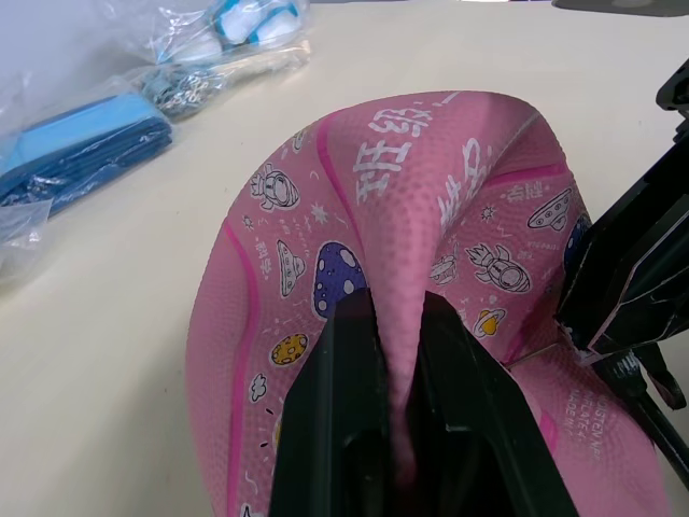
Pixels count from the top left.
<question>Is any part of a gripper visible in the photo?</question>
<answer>Yes, black gripper fingers.</answer>
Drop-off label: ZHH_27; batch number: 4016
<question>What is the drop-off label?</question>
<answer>ZHH_27</answer>
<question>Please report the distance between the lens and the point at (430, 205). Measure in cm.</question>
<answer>7.0 centimeters</answer>
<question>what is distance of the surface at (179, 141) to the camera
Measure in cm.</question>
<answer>45.5 centimeters</answer>
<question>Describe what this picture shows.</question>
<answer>Black gripper fingers pinch a pink, textured item printed with white writing and space-themed drawings, with clear plastic bags of blue and white things in the background.</answer>
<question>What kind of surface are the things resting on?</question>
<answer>They are on a plain, cream-coloured tabletop.</answer>
